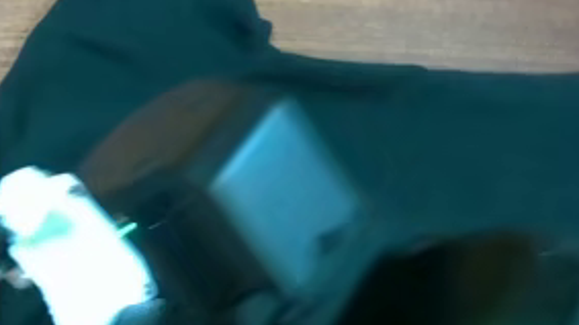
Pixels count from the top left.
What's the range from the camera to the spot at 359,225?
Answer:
Around 8.1 inches.
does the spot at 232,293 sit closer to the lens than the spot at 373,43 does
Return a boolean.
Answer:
True
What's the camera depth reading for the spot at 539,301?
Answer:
6.8 inches.
